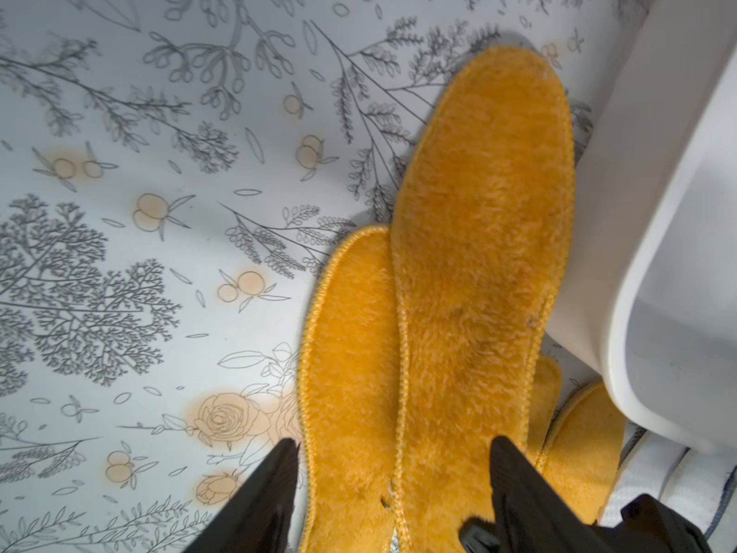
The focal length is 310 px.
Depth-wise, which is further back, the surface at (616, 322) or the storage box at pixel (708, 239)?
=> storage box at pixel (708, 239)
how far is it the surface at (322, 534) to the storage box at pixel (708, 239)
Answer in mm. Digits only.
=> 302
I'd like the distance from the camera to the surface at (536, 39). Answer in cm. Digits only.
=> 14.8
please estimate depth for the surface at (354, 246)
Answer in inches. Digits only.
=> 5.9
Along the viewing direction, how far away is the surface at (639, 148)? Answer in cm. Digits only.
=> 12.1
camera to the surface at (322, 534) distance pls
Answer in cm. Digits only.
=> 17.7
